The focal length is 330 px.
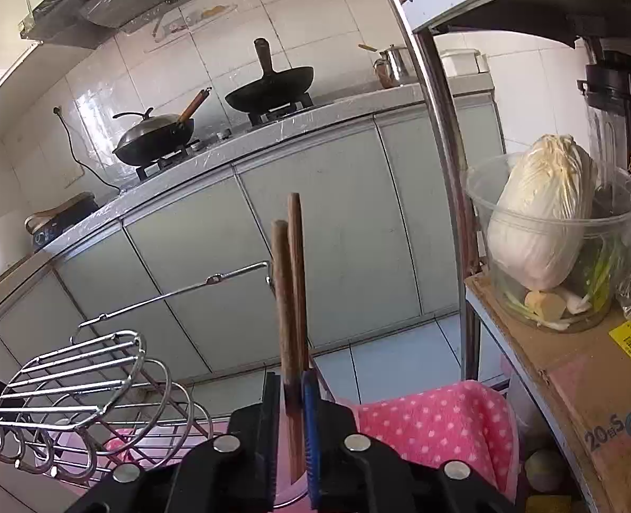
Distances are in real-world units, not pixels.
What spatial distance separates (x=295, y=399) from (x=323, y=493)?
5.1 centimetres

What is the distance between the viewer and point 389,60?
3.091 feet

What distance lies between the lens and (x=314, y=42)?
3.795 ft

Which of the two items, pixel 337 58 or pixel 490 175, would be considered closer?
pixel 490 175

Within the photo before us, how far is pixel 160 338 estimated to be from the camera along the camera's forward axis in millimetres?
1050

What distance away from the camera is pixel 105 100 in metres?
1.162

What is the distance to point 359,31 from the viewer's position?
1.138 m

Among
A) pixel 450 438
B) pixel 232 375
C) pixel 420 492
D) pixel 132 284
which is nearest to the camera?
pixel 420 492

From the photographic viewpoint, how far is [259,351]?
1.097 m

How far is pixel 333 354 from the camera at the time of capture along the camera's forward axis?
1.121 metres

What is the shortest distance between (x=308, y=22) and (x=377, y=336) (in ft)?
4.246

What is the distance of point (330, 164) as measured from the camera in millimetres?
839

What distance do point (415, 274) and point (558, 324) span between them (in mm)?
709

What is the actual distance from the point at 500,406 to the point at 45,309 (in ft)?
4.012

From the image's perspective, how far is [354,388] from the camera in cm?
96.2

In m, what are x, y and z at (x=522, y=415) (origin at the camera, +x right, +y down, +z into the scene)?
(0.357, 0.250, 0.416)

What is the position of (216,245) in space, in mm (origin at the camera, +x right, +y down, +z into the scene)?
(-286, -37, 915)

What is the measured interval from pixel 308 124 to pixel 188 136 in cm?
52.4

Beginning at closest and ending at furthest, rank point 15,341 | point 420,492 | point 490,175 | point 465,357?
1. point 420,492
2. point 490,175
3. point 465,357
4. point 15,341

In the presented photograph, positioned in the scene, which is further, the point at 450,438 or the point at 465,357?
the point at 465,357

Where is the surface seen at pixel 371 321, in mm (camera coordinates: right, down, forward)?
(191, 214, 1067)

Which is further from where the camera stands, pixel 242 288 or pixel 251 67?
pixel 251 67

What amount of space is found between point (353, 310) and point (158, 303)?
0.645m
